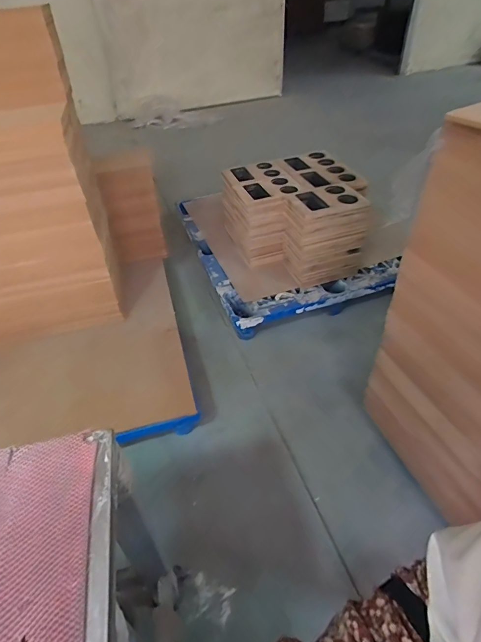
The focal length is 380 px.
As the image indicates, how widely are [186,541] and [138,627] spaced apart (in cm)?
20.2

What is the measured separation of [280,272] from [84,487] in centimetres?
125.5

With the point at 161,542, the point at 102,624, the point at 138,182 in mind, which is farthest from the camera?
the point at 138,182

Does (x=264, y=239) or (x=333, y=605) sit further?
(x=264, y=239)

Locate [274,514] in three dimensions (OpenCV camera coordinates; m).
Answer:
(0.091, 0.535, 1.139)

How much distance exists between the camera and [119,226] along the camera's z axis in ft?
5.080

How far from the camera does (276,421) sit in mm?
1310

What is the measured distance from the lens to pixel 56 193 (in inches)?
43.25

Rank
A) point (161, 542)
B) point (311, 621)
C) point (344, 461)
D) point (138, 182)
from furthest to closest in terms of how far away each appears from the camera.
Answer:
point (138, 182), point (344, 461), point (161, 542), point (311, 621)

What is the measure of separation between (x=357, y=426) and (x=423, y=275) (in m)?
0.592

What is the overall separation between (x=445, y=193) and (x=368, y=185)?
0.874 m

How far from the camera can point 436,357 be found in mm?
863

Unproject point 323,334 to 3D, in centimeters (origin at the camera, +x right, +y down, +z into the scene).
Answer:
(32.8, 4.6, 155.3)

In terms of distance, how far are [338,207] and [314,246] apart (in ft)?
0.550

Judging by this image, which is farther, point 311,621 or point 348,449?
point 348,449

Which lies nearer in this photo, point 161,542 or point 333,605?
point 333,605

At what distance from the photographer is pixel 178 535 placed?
1114 mm

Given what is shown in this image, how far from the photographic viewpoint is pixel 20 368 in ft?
4.220

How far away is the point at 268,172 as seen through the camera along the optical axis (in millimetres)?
1620

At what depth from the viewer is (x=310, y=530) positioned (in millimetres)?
1108

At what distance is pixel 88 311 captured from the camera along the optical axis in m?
1.365

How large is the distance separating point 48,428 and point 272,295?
3.115 ft

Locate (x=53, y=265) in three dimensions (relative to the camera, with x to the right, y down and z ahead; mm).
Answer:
(-630, -190, 1235)
